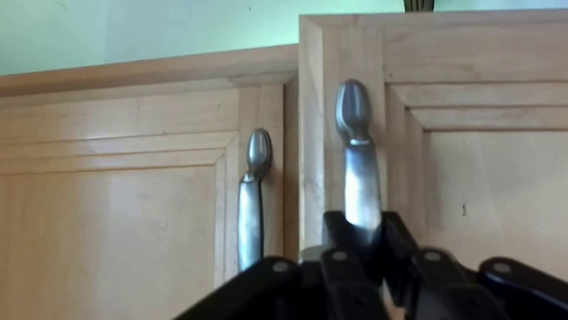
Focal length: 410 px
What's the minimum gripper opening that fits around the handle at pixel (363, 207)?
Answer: approx. 1.3 cm
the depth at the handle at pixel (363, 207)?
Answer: approx. 16.2 cm
